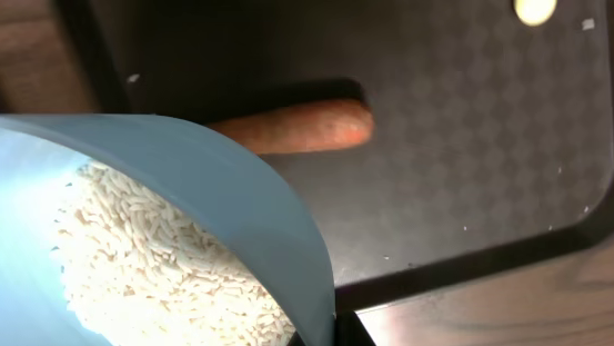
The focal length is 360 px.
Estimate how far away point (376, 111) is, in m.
0.209
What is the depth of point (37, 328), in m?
0.118
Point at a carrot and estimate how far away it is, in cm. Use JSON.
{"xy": [328, 124], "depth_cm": 18.7}
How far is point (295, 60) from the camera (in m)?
0.200
